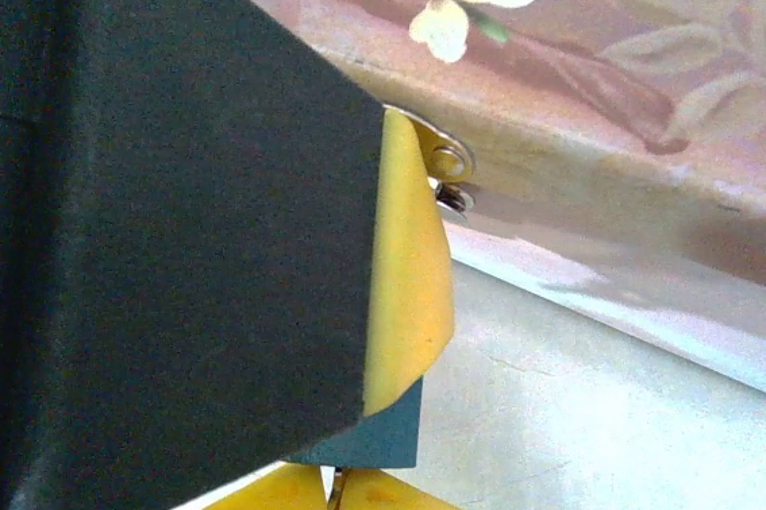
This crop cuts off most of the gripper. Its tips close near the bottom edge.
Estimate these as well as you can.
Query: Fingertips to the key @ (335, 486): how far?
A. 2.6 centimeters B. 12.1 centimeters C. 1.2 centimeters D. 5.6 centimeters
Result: C.
